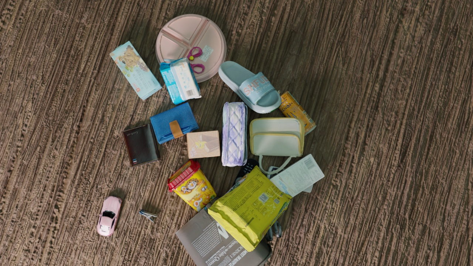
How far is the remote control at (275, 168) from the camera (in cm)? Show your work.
Opposite edges: (267, 169), (313, 187)
Actual size across the view ≈ 15.5 cm
Size in pixels = √((313 − 267)² + (187 − 169)²) = 49 px
Focal length ≈ 340 px
Depth = focal length × actual size / size in pixels = 340 × 15.5 / 49 = 107.6 cm
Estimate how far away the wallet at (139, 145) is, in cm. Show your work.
Opposite edges: (136, 127), (146, 163)
Actual size across the view ≈ 11.8 cm
Size in pixels = √((146 − 136)² + (163 − 127)²) = 37 px
Depth = focal length × actual size / size in pixels = 340 × 11.8 / 37 = 108.4 cm
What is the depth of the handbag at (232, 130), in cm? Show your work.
Opposite edges: (234, 101), (234, 166)
Actual size across the view ≈ 19.6 cm
Size in pixels = 166 − 101 = 65 px
Depth = focal length × actual size / size in pixels = 340 × 19.6 / 65 = 102.5 cm
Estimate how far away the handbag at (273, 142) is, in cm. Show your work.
Opposite edges: (277, 117), (277, 173)
Actual size across the view ≈ 17.1 cm
Size in pixels = 173 − 117 = 56 px
Depth = focal length × actual size / size in pixels = 340 × 17.1 / 56 = 103.8 cm
